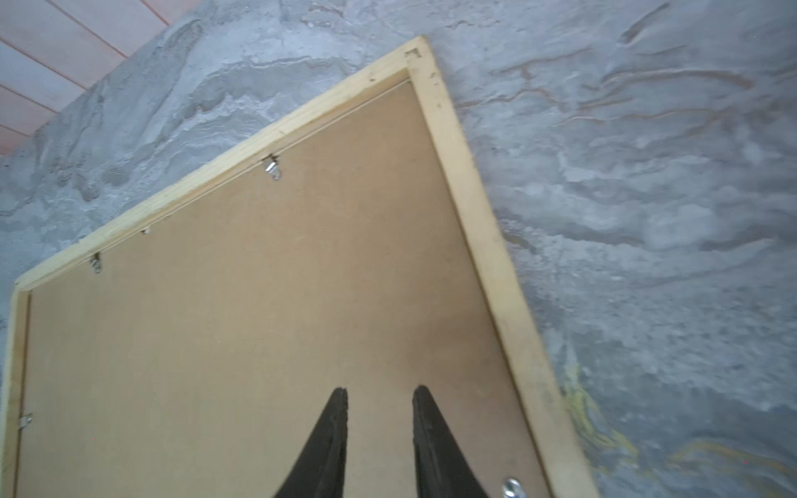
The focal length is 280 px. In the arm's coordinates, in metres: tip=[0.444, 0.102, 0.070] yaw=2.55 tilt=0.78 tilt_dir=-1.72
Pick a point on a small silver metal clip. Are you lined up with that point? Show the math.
Small silver metal clip: at (272, 161)
Going straight down, the gripper lands at: (412, 374)
Offset right in the picture ≈ -0.092 m
Offset up in the picture ≈ 0.121 m
Picture right, in the arm's axes = (cos(yaw), sin(yaw)) = (cos(2.55), sin(2.55)) = (-0.830, 0.558)
Picture up, in the arm's axes = (-sin(yaw), cos(yaw)) = (-0.558, -0.830)
Move = offset right × picture right + offset up × picture up = -0.092 × (-0.830, 0.558) + 0.121 × (-0.558, -0.830) = (0.009, -0.152) m
New position = tip + move = (0.444, 0.102) + (0.009, -0.152) = (0.453, -0.050) m
Distance to move = √(0.009² + (-0.152)²) = 0.152 m
Lined up (within 0.02 m)? 0.152 ≥ 0.02, so no
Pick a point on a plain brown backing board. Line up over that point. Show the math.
Plain brown backing board: at (303, 286)
Going straight down, the gripper lands at: (412, 374)
Offset right in the picture ≈ -0.064 m
Offset up in the picture ≈ 0.042 m
Picture right, in the arm's axes = (cos(yaw), sin(yaw)) = (cos(2.55), sin(2.55)) = (-0.830, 0.558)
Picture up, in the arm's axes = (-sin(yaw), cos(yaw)) = (-0.558, -0.830)
Move = offset right × picture right + offset up × picture up = -0.064 × (-0.830, 0.558) + 0.042 × (-0.558, -0.830) = (0.030, -0.071) m
New position = tip + move = (0.444, 0.102) + (0.030, -0.071) = (0.474, 0.031) m
Distance to move = √(0.030² + (-0.071)²) = 0.077 m
Already lined up (within 0.02 m)? 0.077 ≥ 0.02, so no
